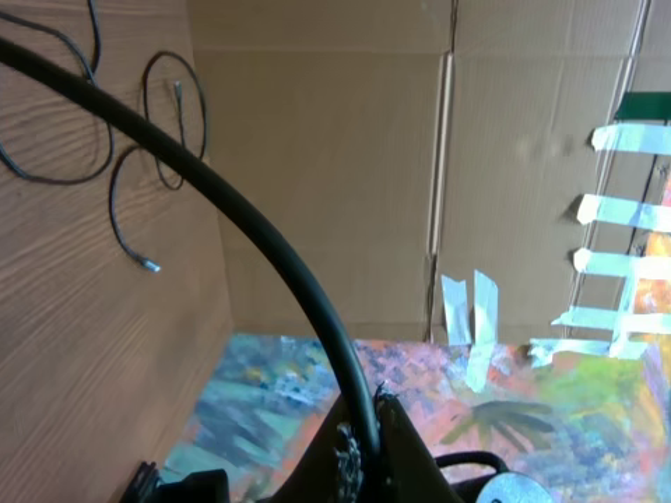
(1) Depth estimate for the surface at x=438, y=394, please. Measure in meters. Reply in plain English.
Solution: Relative to the camera, the surface at x=438, y=394 sits at a depth of 1.087m.
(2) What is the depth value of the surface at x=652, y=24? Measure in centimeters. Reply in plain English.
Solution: From the lens, the surface at x=652, y=24 is about 70.1cm away.
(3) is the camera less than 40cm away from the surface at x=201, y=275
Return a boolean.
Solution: false
